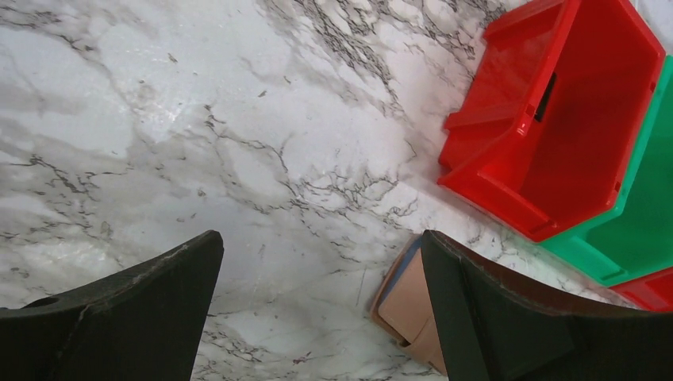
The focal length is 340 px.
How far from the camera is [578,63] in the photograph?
302 mm

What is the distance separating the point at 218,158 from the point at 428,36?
18.9 cm

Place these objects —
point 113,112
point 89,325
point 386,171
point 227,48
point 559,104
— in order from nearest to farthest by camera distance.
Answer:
1. point 89,325
2. point 113,112
3. point 227,48
4. point 386,171
5. point 559,104

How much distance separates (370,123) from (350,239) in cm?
8.8

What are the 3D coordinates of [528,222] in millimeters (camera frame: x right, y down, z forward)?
(155, 23, 281)

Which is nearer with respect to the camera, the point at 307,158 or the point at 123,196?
the point at 123,196

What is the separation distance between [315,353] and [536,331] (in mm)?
215

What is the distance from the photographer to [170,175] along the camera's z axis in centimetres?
20.6

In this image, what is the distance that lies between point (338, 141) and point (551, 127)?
0.220 meters

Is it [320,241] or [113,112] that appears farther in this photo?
[320,241]

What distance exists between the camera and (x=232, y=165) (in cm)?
22.0

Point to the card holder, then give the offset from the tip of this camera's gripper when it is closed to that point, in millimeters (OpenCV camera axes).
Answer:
(409, 305), offset (62, 68, 121)

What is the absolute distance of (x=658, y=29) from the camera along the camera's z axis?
40.6 centimetres

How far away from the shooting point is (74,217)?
0.187 meters

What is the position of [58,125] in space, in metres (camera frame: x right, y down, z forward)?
(-0.151, -0.037, 0.182)

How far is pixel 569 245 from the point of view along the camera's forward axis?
298mm

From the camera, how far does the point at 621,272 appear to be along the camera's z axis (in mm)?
328

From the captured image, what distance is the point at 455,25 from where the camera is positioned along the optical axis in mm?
284
